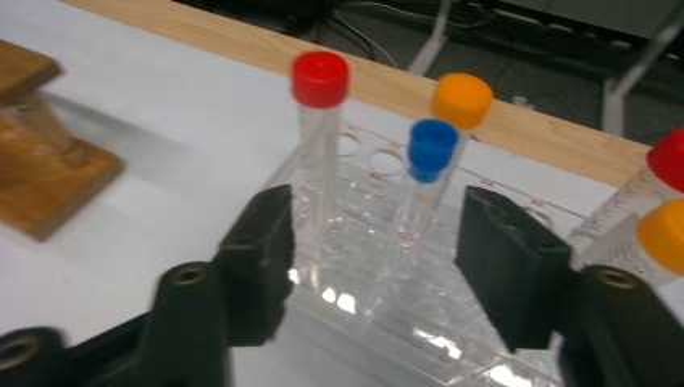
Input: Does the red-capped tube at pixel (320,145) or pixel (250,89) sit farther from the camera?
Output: pixel (250,89)
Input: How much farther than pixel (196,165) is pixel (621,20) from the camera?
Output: 39 inches
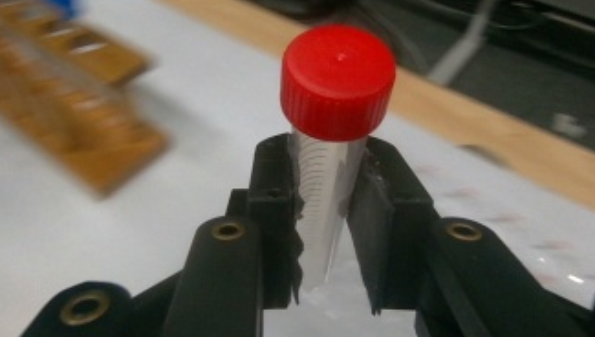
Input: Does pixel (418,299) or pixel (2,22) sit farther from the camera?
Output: pixel (2,22)
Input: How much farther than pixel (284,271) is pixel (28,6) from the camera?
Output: 7 inches
